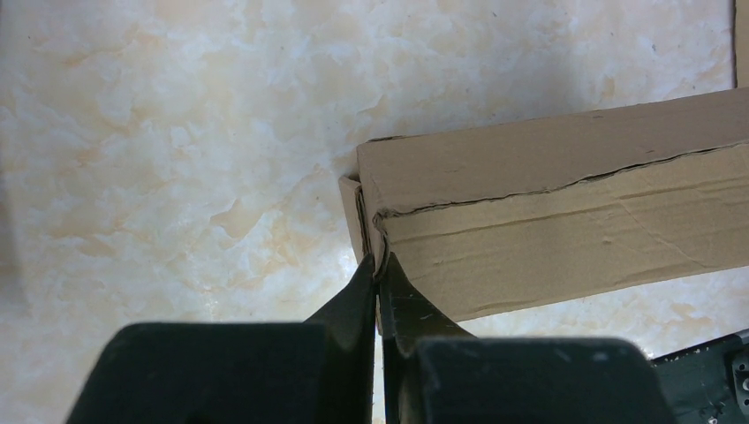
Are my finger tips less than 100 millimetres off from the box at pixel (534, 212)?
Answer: yes
